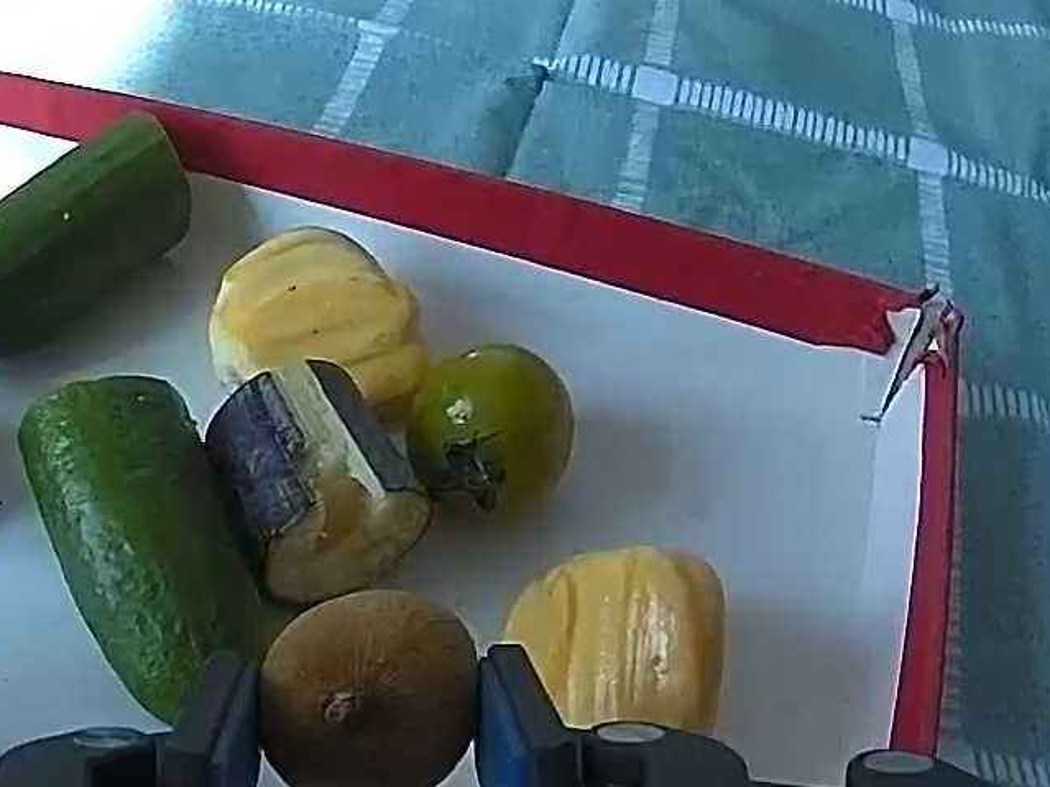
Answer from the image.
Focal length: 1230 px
How far do you reckon the green tomato at 490,428 is from the brown kiwi at 372,681?
[A] 0.105 metres
[B] 0.057 metres
Answer: [A] 0.105 metres
the green tomato at 490,428 how wide
Answer: 0.032 metres
Which has the lower depth value, the green tomato at 490,428 or the brown kiwi at 372,681?
[A] the green tomato
[B] the brown kiwi
Answer: [B] the brown kiwi
